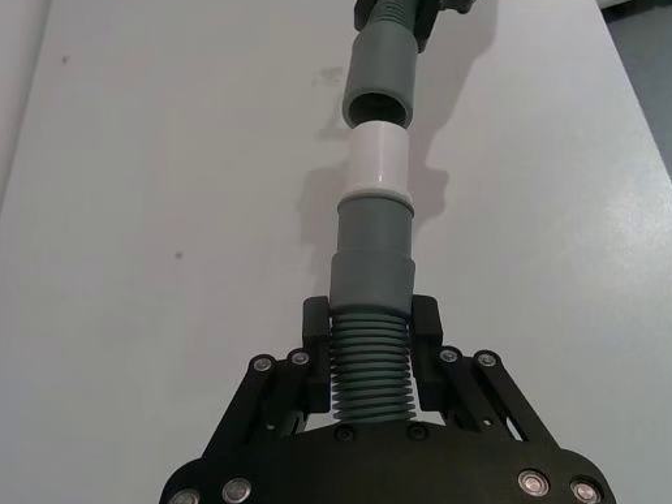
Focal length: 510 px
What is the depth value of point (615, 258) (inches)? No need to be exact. 10
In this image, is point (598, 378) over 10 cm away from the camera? yep
